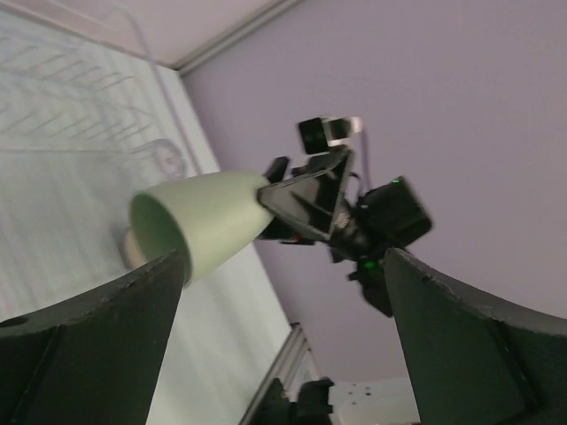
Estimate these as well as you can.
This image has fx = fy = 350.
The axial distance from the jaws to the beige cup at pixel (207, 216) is 2.8 inches.
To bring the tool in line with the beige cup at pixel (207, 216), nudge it left.
